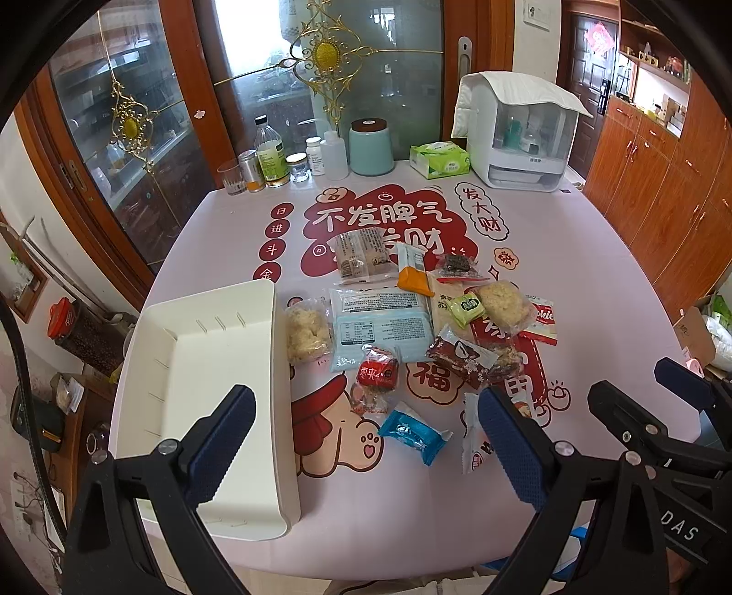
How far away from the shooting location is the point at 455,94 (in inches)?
21.72

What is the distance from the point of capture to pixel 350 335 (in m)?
0.372

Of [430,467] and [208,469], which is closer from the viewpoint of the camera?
[208,469]

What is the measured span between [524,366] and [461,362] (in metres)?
0.111

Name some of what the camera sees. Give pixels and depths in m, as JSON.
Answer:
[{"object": "tissue pack", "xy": [439, 159], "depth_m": 0.597}, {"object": "teal canister", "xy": [371, 146], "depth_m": 0.594}, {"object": "large pale blue pack", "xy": [379, 325], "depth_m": 0.377}, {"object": "empty white bin", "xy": [206, 403], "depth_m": 0.350}, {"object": "small blue packet", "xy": [412, 434], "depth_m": 0.295}, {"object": "white cabinet appliance", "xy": [521, 133], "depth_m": 0.483}]

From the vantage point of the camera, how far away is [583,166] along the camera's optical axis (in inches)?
78.75

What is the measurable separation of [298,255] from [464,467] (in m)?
0.438

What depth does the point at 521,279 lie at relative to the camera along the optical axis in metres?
0.439

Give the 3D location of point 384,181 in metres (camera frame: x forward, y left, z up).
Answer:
(0.642, -0.051, 0.316)

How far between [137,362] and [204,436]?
383 millimetres

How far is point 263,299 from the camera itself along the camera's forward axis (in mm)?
385

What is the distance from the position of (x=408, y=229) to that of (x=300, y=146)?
0.438m

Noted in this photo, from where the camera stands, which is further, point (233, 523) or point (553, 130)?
point (553, 130)

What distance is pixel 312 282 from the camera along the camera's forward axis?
1.536 ft

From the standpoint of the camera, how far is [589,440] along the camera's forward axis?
269 mm

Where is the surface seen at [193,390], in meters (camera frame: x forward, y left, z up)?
(0.363, 0.263, -0.123)

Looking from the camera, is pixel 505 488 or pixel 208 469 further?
pixel 505 488

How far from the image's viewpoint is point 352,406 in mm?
340
